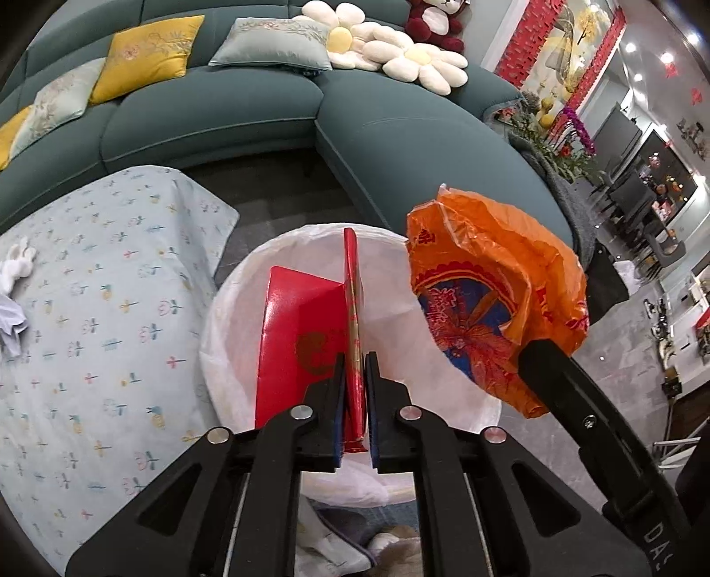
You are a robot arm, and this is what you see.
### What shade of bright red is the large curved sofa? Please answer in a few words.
The sofa is teal, not red.

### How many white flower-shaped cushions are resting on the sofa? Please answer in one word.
Two

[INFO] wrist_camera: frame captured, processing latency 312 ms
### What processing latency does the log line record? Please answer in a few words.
312 ms

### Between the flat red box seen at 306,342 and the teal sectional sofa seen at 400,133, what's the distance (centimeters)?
60.6 centimetres

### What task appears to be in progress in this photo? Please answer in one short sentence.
A red item of packaging is being placed into a lined waste bin.

